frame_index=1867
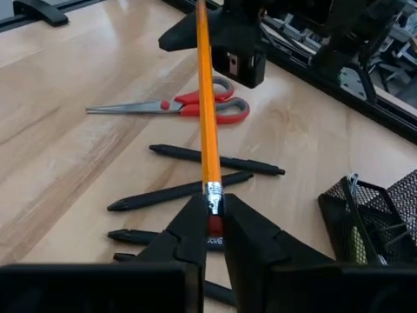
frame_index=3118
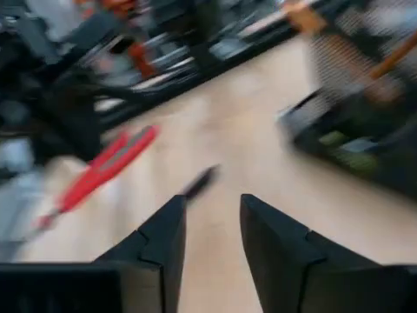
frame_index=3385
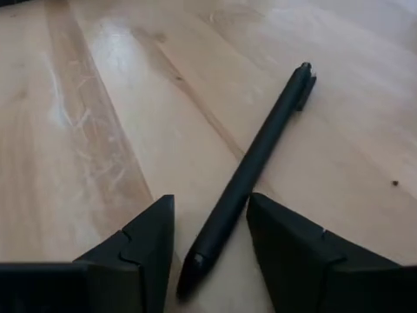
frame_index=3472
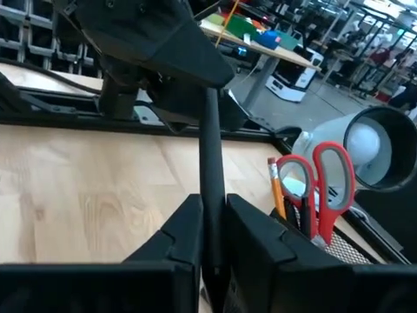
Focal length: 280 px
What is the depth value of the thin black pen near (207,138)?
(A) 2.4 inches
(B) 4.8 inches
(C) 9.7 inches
(B) 4.8 inches
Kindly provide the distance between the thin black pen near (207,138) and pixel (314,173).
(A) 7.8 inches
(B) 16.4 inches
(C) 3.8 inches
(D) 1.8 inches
(A) 7.8 inches
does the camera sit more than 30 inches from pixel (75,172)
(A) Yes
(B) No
(B) No
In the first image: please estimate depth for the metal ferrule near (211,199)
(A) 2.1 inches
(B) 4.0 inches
(B) 4.0 inches
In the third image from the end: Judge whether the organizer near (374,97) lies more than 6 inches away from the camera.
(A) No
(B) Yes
(B) Yes
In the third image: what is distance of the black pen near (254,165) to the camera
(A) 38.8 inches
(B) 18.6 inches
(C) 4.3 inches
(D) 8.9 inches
(C) 4.3 inches
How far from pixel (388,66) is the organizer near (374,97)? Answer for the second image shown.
1.0 inches.
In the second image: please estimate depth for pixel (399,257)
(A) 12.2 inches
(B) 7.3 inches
(B) 7.3 inches
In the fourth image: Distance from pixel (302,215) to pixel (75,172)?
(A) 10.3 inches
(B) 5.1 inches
(A) 10.3 inches
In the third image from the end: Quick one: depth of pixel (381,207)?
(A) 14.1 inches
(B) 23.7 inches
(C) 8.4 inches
(C) 8.4 inches
